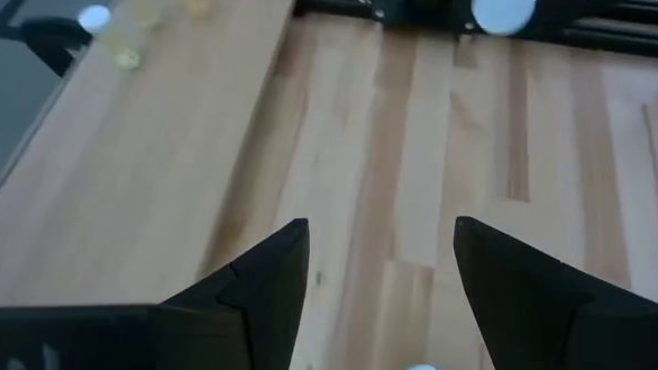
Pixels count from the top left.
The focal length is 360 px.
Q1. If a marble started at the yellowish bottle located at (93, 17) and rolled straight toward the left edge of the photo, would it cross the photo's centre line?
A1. no

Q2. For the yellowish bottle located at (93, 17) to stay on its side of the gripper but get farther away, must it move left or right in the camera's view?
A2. left

